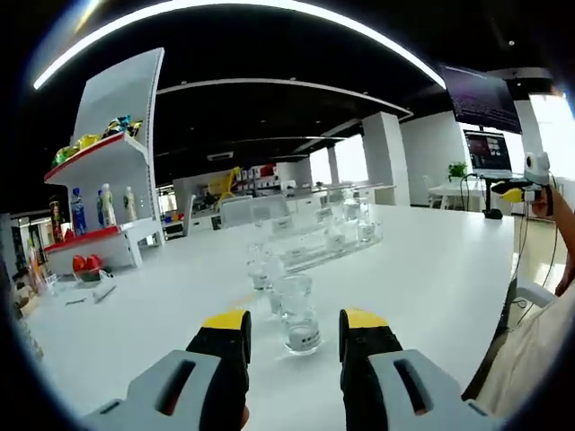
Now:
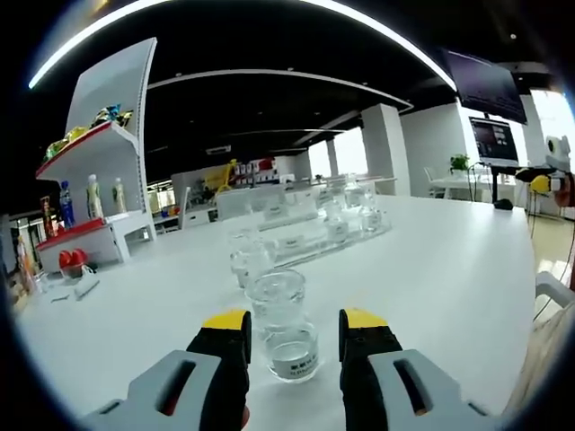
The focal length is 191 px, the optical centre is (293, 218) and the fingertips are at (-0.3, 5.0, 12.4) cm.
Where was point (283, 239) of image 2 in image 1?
[289, 250]
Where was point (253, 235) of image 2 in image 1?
[265, 247]
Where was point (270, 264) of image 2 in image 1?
[284, 271]
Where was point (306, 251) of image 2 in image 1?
[308, 260]
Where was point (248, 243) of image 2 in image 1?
[262, 254]
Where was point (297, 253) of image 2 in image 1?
[300, 261]
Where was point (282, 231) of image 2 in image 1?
[288, 242]
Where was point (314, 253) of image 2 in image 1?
[315, 261]
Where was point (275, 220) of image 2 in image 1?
[282, 233]
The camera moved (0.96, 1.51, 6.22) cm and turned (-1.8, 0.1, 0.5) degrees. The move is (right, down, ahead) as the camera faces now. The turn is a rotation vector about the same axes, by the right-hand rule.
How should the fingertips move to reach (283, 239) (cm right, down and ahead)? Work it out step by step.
Match in image 1: (289, 250)
Lens distortion: small
Without the rotation = (289, 250) rotated by (1.8, -0.1, -0.5) degrees = (289, 244)
Shift in x = 289 - 283 = 6 px, too small to triangulate
Depth by eye: about 34.3 cm
Right of the camera = (x - centre x) * depth / focal length = (283 - 293) * 34.3 / 191 = -1.8 cm
Down from the camera = (y - centre y) * depth / focal length = (239 - 218) * 34.3 / 191 = 3.8 cm
From the fingertips = (right, down, depth) - fingertips = (-1.8, 3.8, 34.3) - (-0.3, 5.0, 12.4) = (-1.5, -1.2, 21.9) cm
Between the fingers? no
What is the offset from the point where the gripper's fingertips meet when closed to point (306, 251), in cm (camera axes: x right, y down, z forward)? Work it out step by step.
Match in image 1: (308, 260)
Lens distortion: small
Without the rotation = (308, 260) rotated by (1.8, -0.1, -0.5) degrees = (308, 254)
Shift in y = 254 - 251 = 3 px, too small to triangulate
Depth by eye: about 36.0 cm
Right of the camera = (x - centre x) * depth / focal length = (306 - 293) * 36.0 / 191 = 2.5 cm
Down from the camera = (y - centre y) * depth / focal length = (251 - 218) * 36.0 / 191 = 6.2 cm
From the fingertips = (right, down, depth) - fingertips = (2.5, 6.2, 36.0) - (-0.3, 5.0, 12.4) = (2.8, 1.2, 23.6) cm
Between the fingers? no
